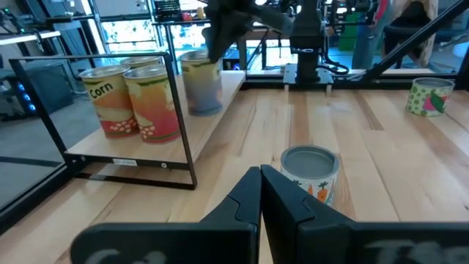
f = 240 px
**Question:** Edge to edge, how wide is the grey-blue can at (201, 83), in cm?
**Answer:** 6.3

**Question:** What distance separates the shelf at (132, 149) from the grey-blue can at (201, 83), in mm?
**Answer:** 152

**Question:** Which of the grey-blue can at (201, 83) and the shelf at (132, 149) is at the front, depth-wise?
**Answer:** shelf

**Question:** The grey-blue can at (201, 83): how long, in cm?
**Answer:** 11.4

